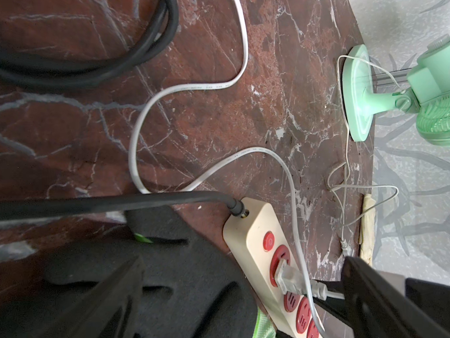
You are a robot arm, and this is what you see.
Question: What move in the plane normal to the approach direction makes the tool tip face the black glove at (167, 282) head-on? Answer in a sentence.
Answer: 4.8 cm to the left and 4.9 cm down should do it.

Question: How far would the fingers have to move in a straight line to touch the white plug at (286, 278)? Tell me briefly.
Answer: It measures 14.2 cm.

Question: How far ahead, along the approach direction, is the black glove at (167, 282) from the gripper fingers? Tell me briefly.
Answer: Something like 2.6 cm.

